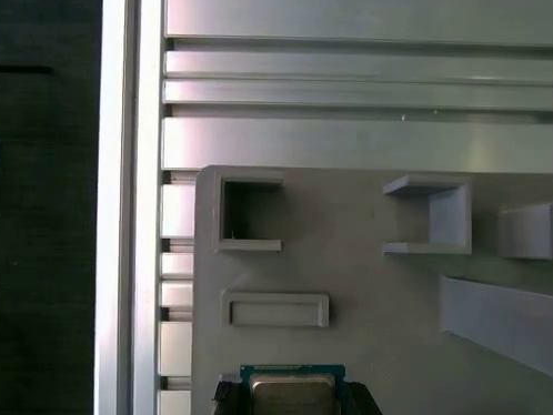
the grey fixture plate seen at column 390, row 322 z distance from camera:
250mm
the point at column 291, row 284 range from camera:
249mm
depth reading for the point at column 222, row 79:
264mm
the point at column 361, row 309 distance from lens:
249mm
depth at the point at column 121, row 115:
259mm
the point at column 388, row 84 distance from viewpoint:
268mm
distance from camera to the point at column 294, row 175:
254mm
